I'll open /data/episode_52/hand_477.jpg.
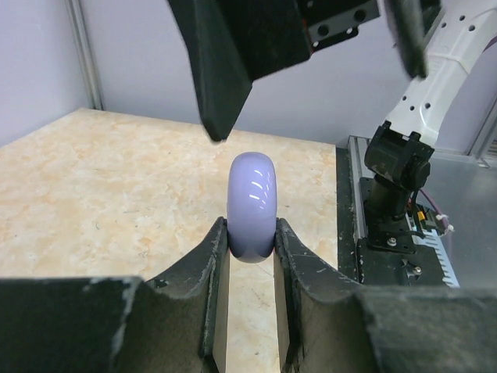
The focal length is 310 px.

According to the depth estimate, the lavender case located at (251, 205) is 11.6 centimeters from the camera.
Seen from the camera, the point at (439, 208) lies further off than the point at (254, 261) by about 40.7 centimeters.
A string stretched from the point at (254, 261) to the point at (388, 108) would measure 72.1 centimeters.
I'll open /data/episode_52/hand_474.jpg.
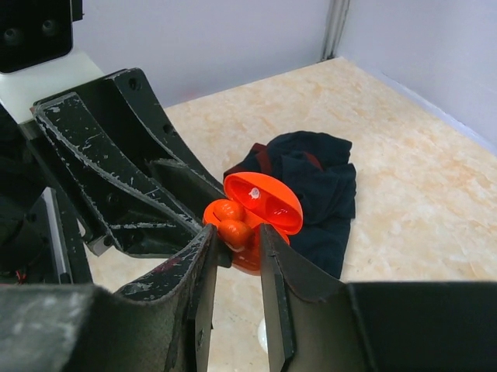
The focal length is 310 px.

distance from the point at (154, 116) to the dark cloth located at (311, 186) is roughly 28.9 centimeters
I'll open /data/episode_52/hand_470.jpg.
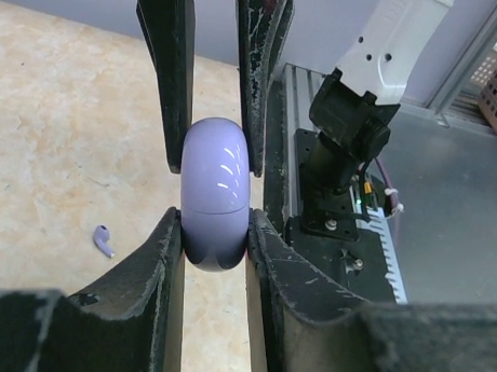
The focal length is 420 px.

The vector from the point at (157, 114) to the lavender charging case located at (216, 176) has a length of 47.5 centimeters.
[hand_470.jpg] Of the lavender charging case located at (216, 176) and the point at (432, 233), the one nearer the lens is the lavender charging case located at (216, 176).
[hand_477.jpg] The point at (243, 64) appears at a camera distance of 17.0 centimeters.
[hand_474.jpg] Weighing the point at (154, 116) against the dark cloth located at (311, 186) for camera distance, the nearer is the point at (154, 116).
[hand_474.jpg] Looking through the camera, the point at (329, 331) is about 4.6 centimeters away.
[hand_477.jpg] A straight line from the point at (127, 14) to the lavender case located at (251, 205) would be 82.1 centimeters long.
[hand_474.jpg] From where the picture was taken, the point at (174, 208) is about 15.8 centimeters away.
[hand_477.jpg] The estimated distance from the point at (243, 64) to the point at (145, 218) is 37.4 centimeters.
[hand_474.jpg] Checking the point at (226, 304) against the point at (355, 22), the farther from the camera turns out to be the point at (355, 22).
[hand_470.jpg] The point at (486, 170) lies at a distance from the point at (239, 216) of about 70.9 centimeters.
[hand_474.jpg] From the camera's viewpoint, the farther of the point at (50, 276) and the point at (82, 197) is the point at (50, 276).
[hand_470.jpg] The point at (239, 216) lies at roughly 12.0 centimeters from the camera.
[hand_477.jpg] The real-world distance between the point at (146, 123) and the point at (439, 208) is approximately 68.2 centimeters.
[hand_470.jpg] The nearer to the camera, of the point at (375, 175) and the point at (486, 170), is the point at (375, 175).
